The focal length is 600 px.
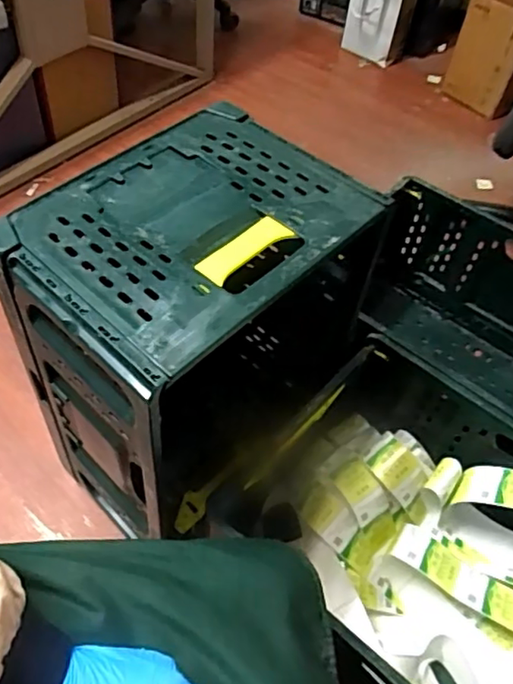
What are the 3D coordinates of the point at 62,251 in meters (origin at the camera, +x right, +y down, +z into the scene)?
(-0.210, -0.099, 0.616)

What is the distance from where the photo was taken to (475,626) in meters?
0.971

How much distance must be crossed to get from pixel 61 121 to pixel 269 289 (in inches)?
48.51

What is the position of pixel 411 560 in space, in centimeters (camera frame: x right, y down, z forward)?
(22.6, 32.2, 94.1)

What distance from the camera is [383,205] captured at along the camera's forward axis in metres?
0.705

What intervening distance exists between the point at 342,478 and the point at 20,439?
595 mm

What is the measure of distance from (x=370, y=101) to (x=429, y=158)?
1.003ft

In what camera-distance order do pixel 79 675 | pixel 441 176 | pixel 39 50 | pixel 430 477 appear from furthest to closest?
pixel 441 176 > pixel 39 50 > pixel 430 477 > pixel 79 675

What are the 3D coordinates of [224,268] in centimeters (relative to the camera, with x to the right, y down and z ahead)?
(-3.7, -8.0, 62.6)

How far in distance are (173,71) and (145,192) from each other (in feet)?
4.096

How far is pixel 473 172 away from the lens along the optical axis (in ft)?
5.411

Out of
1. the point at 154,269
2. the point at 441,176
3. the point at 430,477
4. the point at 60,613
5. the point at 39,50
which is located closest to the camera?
the point at 60,613

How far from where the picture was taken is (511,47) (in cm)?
169.5

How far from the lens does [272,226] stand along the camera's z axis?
669 millimetres

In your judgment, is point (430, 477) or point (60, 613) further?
point (430, 477)

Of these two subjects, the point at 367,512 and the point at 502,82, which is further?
the point at 502,82

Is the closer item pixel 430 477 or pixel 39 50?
pixel 430 477

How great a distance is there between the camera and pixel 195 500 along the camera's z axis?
41.88 inches

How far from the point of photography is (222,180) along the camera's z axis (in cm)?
71.6

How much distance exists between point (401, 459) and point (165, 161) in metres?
0.567

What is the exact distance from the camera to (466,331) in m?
1.328

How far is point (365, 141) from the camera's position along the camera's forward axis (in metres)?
1.726

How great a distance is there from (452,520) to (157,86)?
142.8cm
